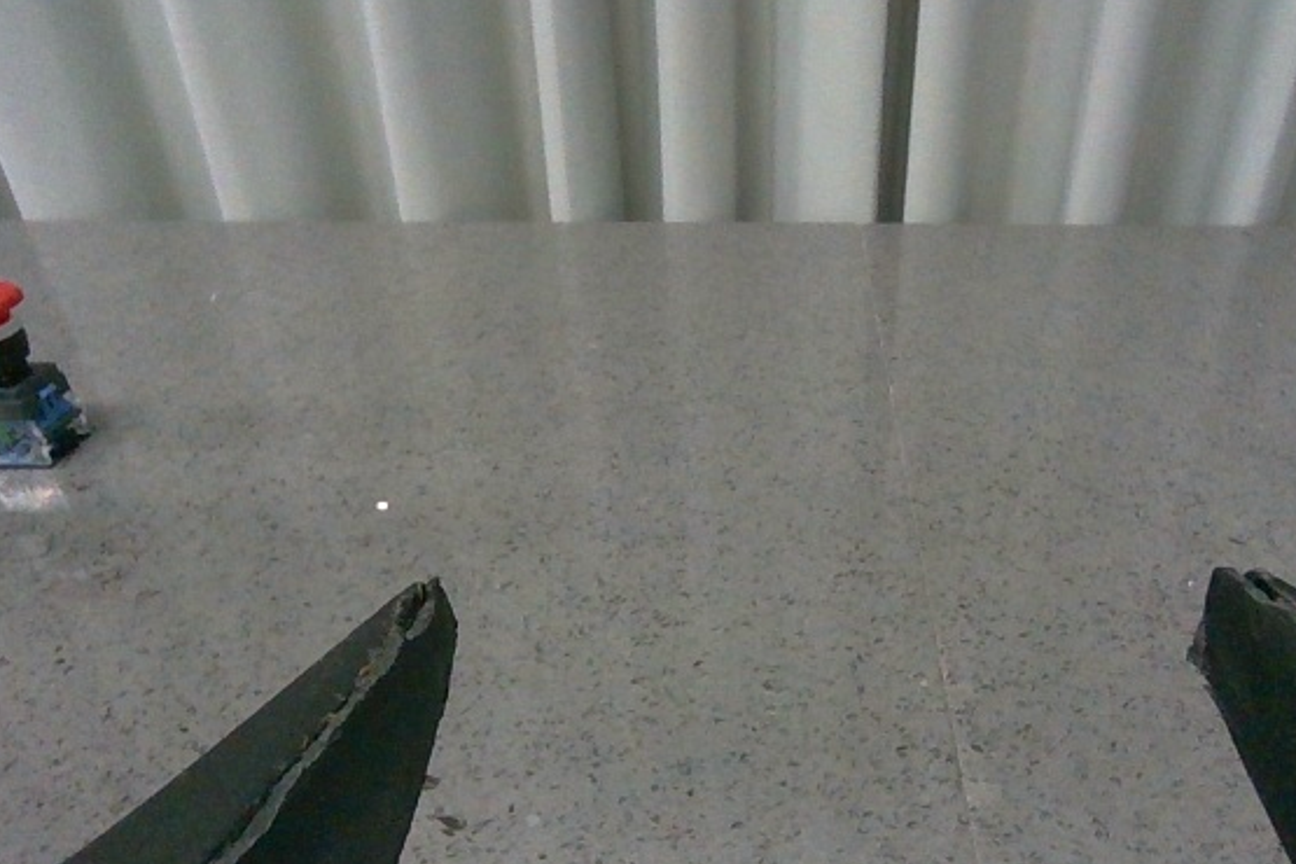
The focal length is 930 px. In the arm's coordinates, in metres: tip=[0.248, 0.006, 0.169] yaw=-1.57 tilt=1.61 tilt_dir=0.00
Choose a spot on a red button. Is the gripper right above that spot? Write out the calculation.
Red button: pixel (1, 297)
Going straight down, the gripper lands: below the picture
Offset right in the picture ≈ -0.310 m
Offset up in the picture ≈ 0.278 m
Picture right, in the arm's axes = (cos(yaw), sin(yaw)) = (cos(-1.57), sin(-1.57)) = (0.001, -1.000)
Picture up, in the arm's axes = (-sin(yaw), cos(yaw)) = (1.000, 0.001)
Move = offset right · picture right + offset up · picture up = -0.310 · (0.001, -1.000) + 0.278 · (1.000, 0.001) = (0.278, 0.310) m
Goal = tip + move = (0.248, 0.006) + (0.278, 0.310) = (0.526, 0.316) m
Distance to move = √(0.278² + 0.310²) = 0.416 m
Lined up (within 0.02 m)? 0.416 ≥ 0.02, so no
